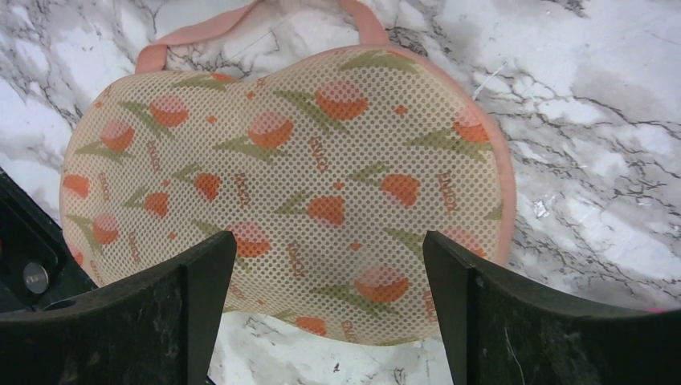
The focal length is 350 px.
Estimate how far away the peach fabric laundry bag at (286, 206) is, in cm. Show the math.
Physical span: about 16.5 cm
Edge pixels: (262, 313), (321, 53)
Span in the image = sqrt((321 - 262)^2 + (313 - 53)^2) = 267 px
Depth = focal length * physical span / span in the image = 350 * 16.5 / 267 = 21.6 cm
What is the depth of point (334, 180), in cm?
20.3
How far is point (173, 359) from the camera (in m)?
0.094
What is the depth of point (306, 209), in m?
0.207
